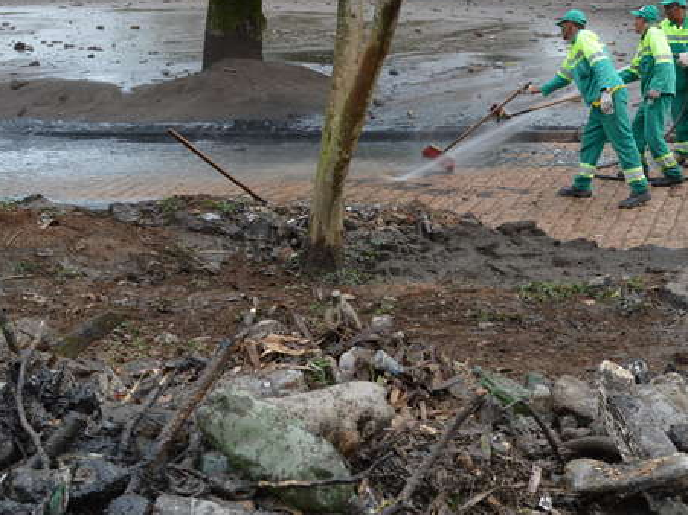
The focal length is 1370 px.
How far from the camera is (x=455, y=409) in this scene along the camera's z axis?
231 inches

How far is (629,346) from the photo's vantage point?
8.50m

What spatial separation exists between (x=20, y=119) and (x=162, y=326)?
10424 millimetres

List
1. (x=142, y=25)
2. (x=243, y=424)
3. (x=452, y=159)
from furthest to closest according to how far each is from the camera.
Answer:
(x=142, y=25)
(x=452, y=159)
(x=243, y=424)

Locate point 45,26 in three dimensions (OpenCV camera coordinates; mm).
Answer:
(-5385, -4179, 25711)

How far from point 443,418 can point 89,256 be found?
530cm

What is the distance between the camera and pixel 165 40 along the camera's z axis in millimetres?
23543

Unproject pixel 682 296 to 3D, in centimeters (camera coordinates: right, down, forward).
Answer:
(232, 26, 923)

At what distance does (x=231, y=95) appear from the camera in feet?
58.8

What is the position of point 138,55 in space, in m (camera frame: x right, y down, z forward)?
(-3.21, -3.17, 22.10)

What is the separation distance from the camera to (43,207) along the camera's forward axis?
1194 centimetres

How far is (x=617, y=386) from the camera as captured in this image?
6.05 metres

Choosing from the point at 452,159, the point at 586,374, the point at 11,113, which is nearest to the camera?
the point at 586,374

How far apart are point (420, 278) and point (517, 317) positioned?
1.36 metres

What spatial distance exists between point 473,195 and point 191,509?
8855 millimetres

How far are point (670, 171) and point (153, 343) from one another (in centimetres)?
623

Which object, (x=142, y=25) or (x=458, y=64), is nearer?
(x=458, y=64)

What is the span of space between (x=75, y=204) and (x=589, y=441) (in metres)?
8.26

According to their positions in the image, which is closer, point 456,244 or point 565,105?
point 456,244

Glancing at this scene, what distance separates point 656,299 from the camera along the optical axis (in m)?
9.29

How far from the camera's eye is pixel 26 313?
9.41m

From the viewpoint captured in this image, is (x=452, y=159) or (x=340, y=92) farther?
(x=452, y=159)

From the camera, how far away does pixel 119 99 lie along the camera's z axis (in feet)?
61.3
